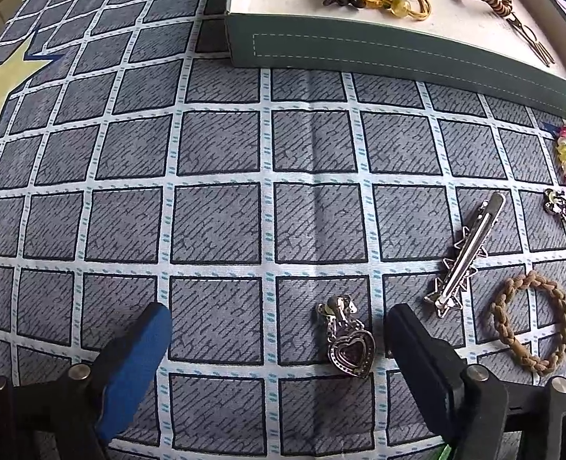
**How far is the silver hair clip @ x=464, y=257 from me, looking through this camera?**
It's about 120 mm away.

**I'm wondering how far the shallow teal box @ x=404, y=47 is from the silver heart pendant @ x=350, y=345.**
That's roughly 138 mm.

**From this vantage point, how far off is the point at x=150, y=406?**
Estimated at 107 mm.

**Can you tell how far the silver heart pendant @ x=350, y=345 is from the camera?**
Estimated at 116 mm.

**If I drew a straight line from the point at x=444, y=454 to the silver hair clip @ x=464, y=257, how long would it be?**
Estimated: 88 mm.

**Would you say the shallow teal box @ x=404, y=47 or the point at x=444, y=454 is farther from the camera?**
The more distant is the shallow teal box @ x=404, y=47.

